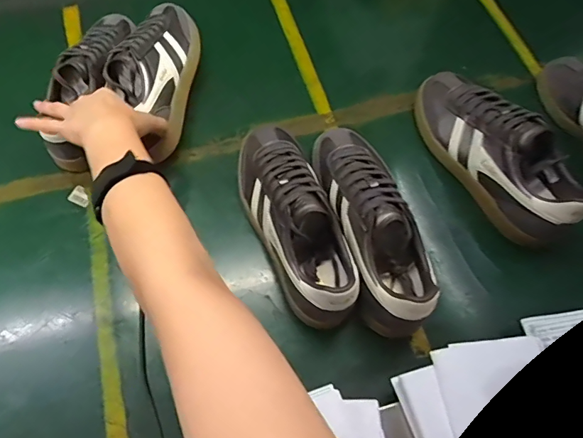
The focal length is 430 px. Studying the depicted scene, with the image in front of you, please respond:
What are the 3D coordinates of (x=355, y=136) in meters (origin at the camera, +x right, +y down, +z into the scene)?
(0.085, -0.111, 0.582)

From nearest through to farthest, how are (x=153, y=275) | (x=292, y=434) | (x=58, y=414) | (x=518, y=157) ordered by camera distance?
1. (x=292, y=434)
2. (x=153, y=275)
3. (x=58, y=414)
4. (x=518, y=157)

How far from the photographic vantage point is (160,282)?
0.28 meters

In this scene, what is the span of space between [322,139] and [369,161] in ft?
0.25

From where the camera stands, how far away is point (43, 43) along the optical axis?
665 mm

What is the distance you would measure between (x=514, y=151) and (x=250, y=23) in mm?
599

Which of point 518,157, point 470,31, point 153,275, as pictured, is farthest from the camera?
point 470,31

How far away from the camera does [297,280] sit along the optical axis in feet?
1.50

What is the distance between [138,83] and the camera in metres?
0.54

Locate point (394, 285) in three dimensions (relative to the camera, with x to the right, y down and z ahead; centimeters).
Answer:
(11.6, 7.6, 49.8)

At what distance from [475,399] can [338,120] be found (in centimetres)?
39.8

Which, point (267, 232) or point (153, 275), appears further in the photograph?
point (267, 232)

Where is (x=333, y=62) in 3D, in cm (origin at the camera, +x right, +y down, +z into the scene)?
(10.5, -39.9, 110.3)

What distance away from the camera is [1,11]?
702mm

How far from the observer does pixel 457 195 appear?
0.60m

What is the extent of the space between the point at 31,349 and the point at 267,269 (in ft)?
0.95

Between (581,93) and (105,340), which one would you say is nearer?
(105,340)

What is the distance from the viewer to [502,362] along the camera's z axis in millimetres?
452

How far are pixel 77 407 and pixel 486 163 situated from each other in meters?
0.56

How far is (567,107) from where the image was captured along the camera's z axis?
64.8 centimetres

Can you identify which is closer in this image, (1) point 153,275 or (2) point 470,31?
(1) point 153,275

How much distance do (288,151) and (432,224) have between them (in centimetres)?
22.7

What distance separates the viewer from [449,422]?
16.69 inches
